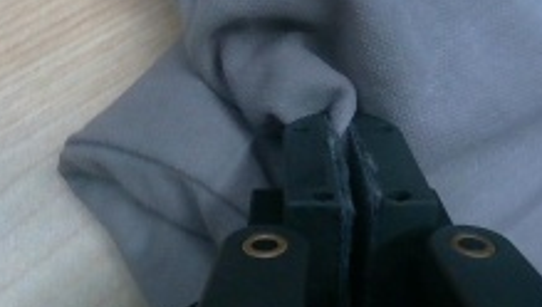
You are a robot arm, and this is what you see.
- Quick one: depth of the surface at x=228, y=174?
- approx. 9.3 centimeters
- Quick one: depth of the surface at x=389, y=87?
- approx. 9.5 centimeters
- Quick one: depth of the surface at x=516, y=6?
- approx. 9.8 centimeters
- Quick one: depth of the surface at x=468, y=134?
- approx. 9.7 centimeters
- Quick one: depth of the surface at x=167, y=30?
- approx. 12.9 centimeters
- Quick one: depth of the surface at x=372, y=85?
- approx. 9.7 centimeters
